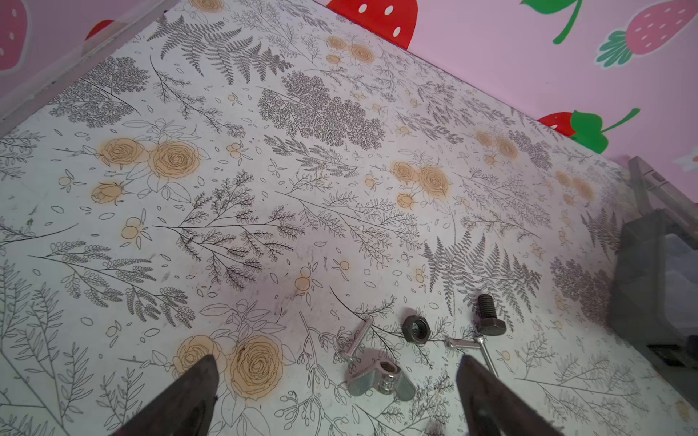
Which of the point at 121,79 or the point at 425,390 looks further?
the point at 121,79

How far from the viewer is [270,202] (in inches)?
9.18

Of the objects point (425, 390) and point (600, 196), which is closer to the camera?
point (425, 390)

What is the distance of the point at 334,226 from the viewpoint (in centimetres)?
24.2

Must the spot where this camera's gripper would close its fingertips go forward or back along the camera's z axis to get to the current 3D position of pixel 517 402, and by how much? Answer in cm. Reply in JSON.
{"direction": "back", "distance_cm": 2.6}

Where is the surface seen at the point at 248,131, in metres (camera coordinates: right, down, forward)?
(-0.099, -0.093, 0.259)

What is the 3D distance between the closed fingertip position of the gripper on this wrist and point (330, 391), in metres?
0.112

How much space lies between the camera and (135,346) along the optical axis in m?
0.165

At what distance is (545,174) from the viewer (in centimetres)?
37.3

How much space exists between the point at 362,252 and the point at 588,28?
453mm

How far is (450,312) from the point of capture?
237mm

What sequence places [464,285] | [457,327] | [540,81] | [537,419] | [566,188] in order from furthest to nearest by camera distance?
[540,81] → [566,188] → [464,285] → [457,327] → [537,419]

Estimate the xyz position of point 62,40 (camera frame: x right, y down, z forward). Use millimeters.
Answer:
(-314, -196, 275)

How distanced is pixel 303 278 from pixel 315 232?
0.142 ft

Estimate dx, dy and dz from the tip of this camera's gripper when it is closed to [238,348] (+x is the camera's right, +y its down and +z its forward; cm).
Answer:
(-7.6, 3.4, 8.5)

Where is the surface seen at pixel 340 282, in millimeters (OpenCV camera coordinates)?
(-1, 48, 220)

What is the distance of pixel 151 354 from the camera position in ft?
0.542

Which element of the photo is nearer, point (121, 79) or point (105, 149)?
point (105, 149)

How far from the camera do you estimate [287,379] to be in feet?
0.592

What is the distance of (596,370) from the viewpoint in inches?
10.01

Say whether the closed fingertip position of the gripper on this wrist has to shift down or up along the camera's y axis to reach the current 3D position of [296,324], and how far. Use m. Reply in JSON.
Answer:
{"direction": "down", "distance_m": 0.024}

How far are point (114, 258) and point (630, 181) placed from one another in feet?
2.387

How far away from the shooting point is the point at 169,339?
0.171 meters

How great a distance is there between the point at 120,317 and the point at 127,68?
0.773ft

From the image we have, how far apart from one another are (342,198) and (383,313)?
11.3 centimetres

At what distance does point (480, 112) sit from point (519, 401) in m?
0.431

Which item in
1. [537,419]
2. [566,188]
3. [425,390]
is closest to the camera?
[537,419]
